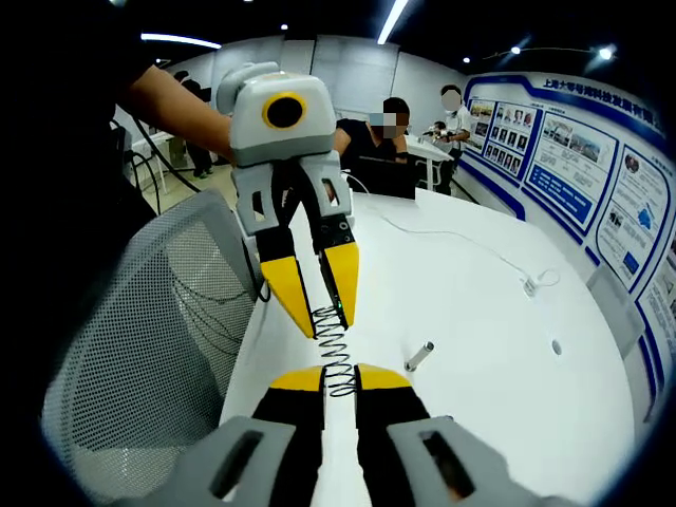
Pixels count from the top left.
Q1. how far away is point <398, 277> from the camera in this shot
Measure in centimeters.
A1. I'd say 38.7 centimeters.

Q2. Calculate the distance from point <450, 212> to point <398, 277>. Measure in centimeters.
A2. roughly 42.4 centimeters

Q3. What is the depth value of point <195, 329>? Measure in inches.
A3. Its depth is about 8.9 inches.

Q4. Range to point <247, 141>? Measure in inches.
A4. Close to 4.9 inches.

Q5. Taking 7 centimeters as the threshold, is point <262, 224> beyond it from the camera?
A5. yes

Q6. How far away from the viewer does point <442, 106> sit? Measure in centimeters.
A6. 333.8 centimeters, roughly.

